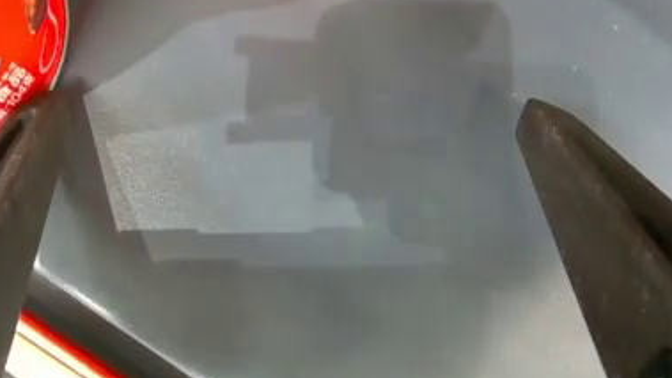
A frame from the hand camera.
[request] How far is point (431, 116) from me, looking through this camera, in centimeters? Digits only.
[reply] 14.2
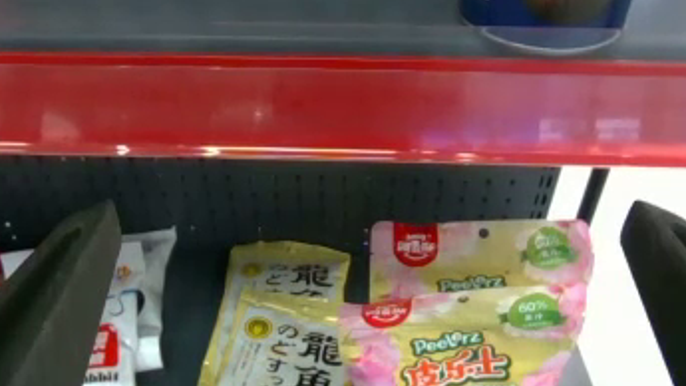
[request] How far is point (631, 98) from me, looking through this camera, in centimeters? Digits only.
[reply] 25.5
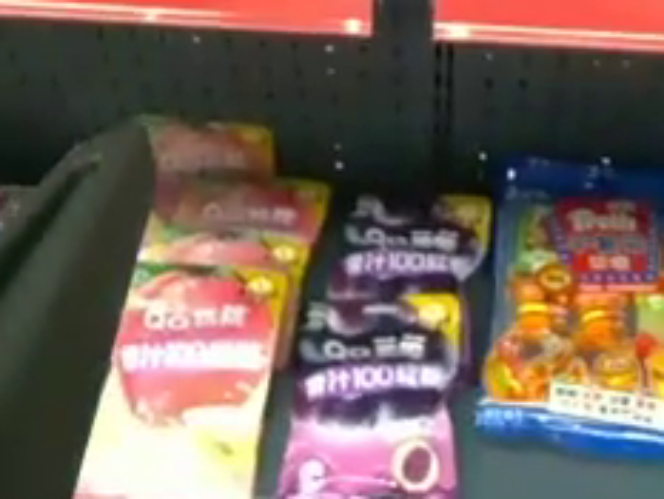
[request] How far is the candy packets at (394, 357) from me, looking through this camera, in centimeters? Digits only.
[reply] 64.3
